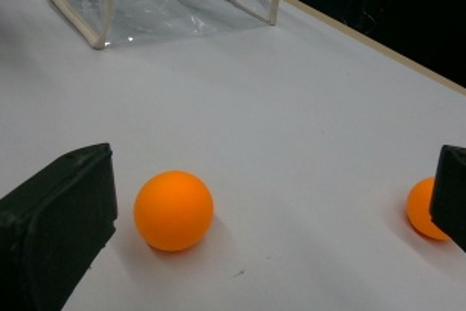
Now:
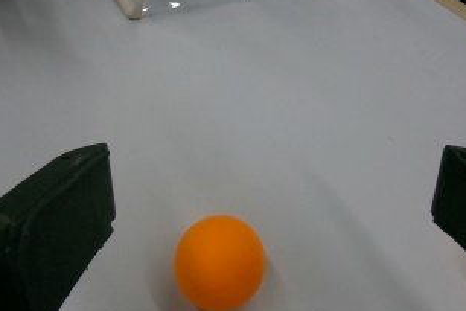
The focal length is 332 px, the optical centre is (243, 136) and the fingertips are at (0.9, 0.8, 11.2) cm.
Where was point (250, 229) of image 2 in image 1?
[201, 182]
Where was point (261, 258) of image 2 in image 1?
[210, 204]
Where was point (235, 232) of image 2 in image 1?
[189, 182]
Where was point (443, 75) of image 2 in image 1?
[367, 90]
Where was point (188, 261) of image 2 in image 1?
[146, 204]
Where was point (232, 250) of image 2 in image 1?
[185, 193]
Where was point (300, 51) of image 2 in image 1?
[244, 72]
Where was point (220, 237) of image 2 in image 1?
[174, 183]
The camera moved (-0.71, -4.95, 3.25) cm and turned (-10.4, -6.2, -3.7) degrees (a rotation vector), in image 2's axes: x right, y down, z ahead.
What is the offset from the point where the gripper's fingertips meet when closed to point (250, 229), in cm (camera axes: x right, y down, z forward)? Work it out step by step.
Match in image 1: (201, 182)
Lens distortion: small
With the camera's turn undone = (201, 182) rotated by (10.4, 6.2, 3.7) degrees = (237, 120)
Parallax in y = 120 - 229 = -109 px
Pixels from centre = 120 - 136 = -16 px
Depth = (focal length · move down - pixels from centre · move ahead) / parallax = (332 · (-4.95) - (-16) · 3.25) / (-109) = (-1643.4 - (-52)) / (-109) = -1591.4 / (-109) = 14.6 cm
Right of the camera = (x - centre x) · depth / focal length = (250 - 243) · 14.6 / 332 = 0.3 cm
Down from the camera = (y - centre y) · depth / focal length = (229 - 136) · 14.6 / 332 = 4.1 cm
Offset = (right, down, depth) - fingertips = (0.3, 4.1, 14.6) - (0.9, 0.8, 11.2) = (-0.6, 3.3, 3.4) cm
Between the fingers? no
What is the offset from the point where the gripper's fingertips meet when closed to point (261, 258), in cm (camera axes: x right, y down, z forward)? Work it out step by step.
Match in image 1: (210, 204)
Lens distortion: small
With the camera's turn undone = (210, 204) rotated by (10.4, 6.2, 3.7) degrees = (244, 142)
Parallax in y = 142 - 258 = -116 px
Pixels from centre = 142 - 136 = 6 px
Depth = (focal length · move down - pixels from centre · move ahead) / parallax = (332 · (-4.95) - 6 · 3.25) / (-116) = (-1643.4 - 19.5) / (-116) = -1662.9 / (-116) = 14.3 cm
Right of the camera = (x - centre x) · depth / focal length = (261 - 243) · 14.3 / 332 = 0.8 cm
Down from the camera = (y - centre y) · depth / focal length = (258 - 136) · 14.3 / 332 = 5.3 cm
Offset = (right, down, depth) - fingertips = (0.8, 5.3, 14.3) - (0.9, 0.8, 11.2) = (-0.1, 4.5, 3.1) cm
Between the fingers? no
